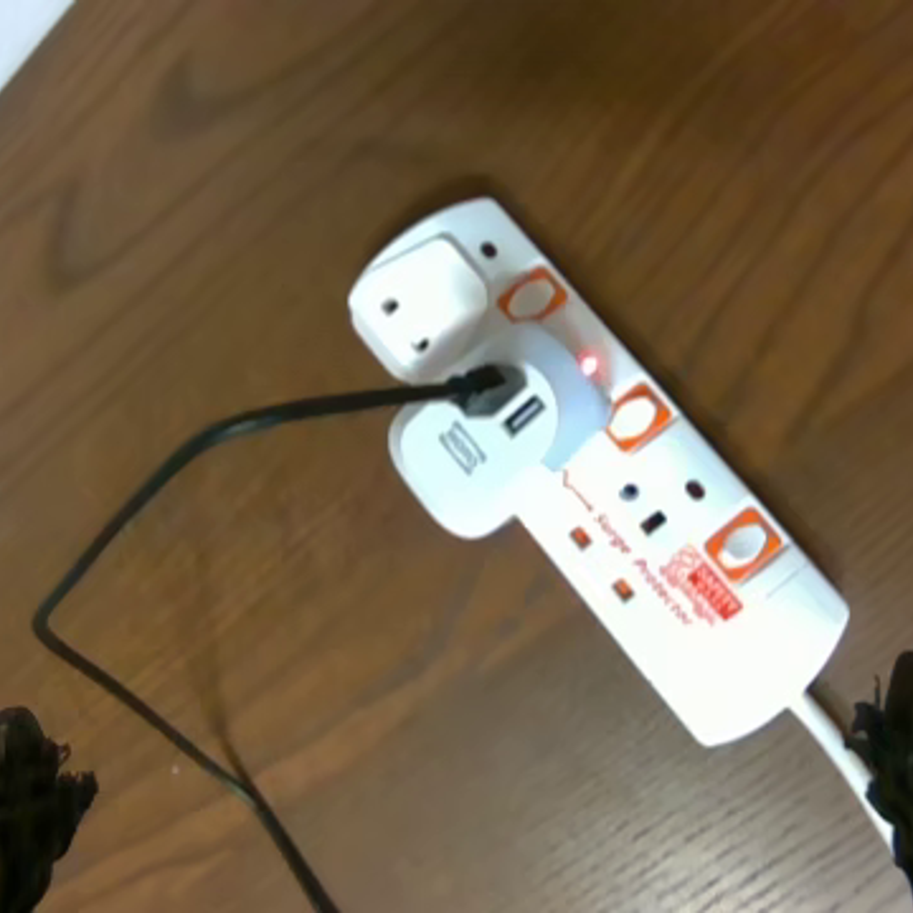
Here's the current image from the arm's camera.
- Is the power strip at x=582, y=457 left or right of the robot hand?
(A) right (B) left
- (A)
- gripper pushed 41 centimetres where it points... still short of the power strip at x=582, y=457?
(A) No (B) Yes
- (A)
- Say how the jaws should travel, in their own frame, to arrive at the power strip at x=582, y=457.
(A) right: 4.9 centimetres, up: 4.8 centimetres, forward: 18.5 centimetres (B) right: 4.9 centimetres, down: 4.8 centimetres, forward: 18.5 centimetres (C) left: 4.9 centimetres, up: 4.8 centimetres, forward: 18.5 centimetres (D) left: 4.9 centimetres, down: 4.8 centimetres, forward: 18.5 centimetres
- (B)
